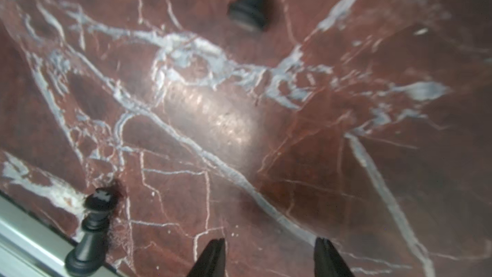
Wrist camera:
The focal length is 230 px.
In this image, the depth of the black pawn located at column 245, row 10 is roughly 0.082m.
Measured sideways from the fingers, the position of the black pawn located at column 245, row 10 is 0.009m left.
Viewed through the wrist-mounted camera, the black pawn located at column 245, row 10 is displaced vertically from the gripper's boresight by 0.083m up.
